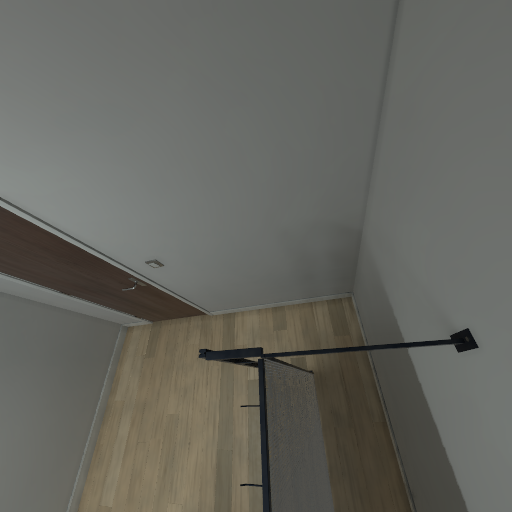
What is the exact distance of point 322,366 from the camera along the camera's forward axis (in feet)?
6.048

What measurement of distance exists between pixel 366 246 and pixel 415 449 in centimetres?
101.5

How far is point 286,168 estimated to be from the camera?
0.826m

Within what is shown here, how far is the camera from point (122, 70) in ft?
1.827

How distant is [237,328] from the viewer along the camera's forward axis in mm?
2260

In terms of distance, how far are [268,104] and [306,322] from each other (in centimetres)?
186.3

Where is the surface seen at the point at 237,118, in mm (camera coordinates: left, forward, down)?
(58, 666, -433)

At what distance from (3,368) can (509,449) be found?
2.806 m

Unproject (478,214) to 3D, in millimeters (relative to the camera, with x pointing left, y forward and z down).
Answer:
(-393, 373, -73)

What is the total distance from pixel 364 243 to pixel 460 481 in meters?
0.938

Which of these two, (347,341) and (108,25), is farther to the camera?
(347,341)

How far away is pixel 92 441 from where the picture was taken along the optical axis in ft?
6.939

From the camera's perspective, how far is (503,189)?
31.8cm

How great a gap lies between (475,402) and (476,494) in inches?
12.49

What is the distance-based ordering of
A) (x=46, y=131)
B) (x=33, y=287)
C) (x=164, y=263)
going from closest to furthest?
(x=46, y=131)
(x=164, y=263)
(x=33, y=287)

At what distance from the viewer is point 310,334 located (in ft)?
6.564

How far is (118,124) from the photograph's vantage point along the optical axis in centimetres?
66.9

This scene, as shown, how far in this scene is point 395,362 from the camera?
1.066 m

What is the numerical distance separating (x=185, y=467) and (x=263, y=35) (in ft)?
8.986

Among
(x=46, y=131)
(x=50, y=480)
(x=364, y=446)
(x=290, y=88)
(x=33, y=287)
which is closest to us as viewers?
(x=290, y=88)

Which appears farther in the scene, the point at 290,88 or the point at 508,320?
the point at 290,88

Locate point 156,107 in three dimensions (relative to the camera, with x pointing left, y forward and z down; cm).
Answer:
(29.7, 63.2, -44.4)

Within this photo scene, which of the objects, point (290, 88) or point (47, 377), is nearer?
point (290, 88)
